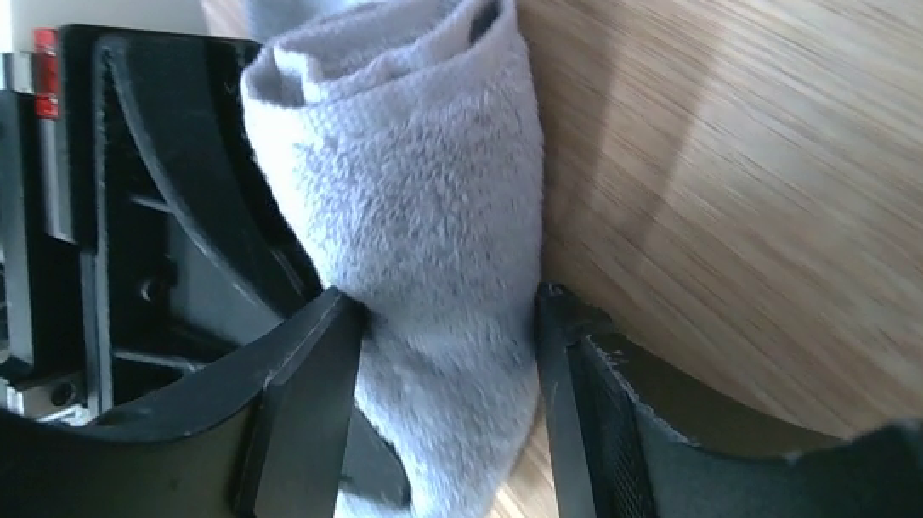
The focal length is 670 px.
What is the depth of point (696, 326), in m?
0.12
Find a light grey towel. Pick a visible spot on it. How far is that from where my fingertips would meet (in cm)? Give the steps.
Where the fingertips would meet: pixel (445, 304), depth ≈ 14.9 cm
Light grey towel: pixel (393, 112), depth ≈ 11.8 cm
Forward = object depth - fingertip depth = 11.8 - 14.9 = -3.1 cm
Right of the fingertips ≈ -0.9 cm
Down from the fingertips ≈ -3.8 cm
Distance = √(forward² + right² + down²) = √((-3.1)² + (-0.9)² + (-3.8)²) = 5.0 cm
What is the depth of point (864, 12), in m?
0.09
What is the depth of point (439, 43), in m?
0.12
